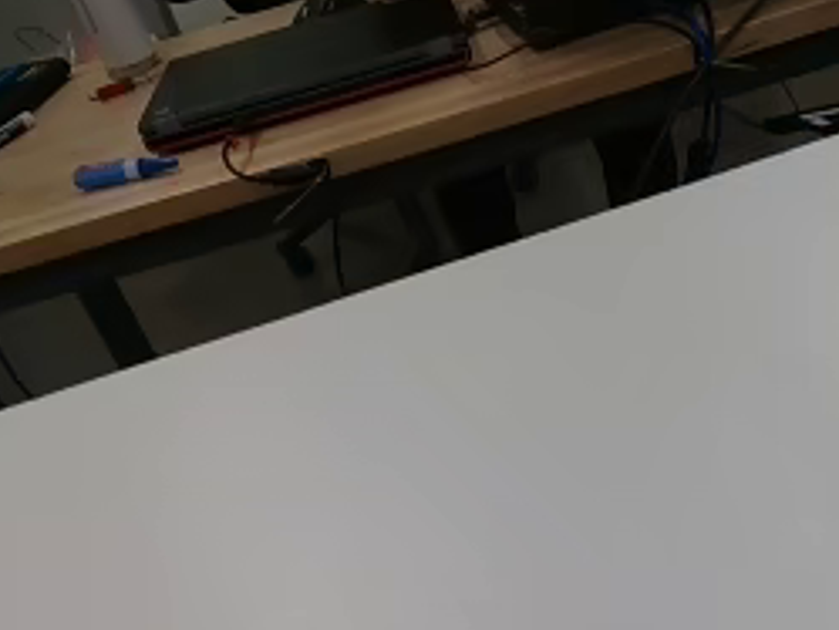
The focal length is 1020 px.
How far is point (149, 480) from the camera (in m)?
0.461
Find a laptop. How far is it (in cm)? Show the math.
Pixel: (406, 38)
Edges: (142, 114), (460, 24)
Span in pixels = sqrt((460 - 142)^2 + (114 - 24)^2) = 330 px
Physical span ≈ 35.9 cm
Depth = focal length * physical span / span in pixels = 1020 * 35.9 / 330 = 111.0 cm
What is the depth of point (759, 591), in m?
0.340
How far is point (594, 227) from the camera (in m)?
0.544
